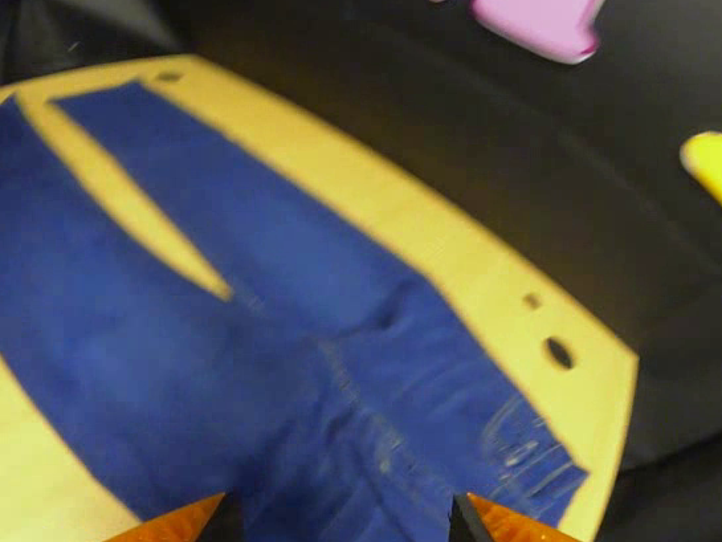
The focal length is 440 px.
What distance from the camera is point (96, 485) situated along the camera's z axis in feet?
0.644

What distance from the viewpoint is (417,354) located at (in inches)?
14.92

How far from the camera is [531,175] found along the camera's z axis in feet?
1.617

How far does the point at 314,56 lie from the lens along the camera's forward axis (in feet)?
1.781

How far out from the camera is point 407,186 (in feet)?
2.014

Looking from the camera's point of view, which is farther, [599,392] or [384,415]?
[599,392]

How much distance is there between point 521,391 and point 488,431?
0.078 meters

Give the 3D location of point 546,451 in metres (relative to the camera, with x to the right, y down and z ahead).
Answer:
(0.184, 0.193, 0.348)

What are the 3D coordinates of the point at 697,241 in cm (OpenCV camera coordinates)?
(39.3, -5.3, 38.0)

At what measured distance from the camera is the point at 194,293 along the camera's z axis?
0.334 m

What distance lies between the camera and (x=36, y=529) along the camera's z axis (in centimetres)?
15.5

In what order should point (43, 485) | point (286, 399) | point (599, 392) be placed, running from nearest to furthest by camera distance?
point (43, 485), point (286, 399), point (599, 392)

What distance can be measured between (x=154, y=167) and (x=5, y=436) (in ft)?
1.205

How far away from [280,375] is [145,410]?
10.7 cm

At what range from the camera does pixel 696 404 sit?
51.4 cm

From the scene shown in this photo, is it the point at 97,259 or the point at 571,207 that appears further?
the point at 571,207

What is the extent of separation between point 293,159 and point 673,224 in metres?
0.486

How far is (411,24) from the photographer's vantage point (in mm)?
425

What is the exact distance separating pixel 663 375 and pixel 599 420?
0.778ft

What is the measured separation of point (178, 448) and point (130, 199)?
296mm

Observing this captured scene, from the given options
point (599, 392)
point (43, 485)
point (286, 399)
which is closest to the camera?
point (43, 485)

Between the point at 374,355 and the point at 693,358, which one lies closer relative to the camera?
the point at 374,355

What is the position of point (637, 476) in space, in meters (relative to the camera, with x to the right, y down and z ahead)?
(0.531, 0.414, 0.579)
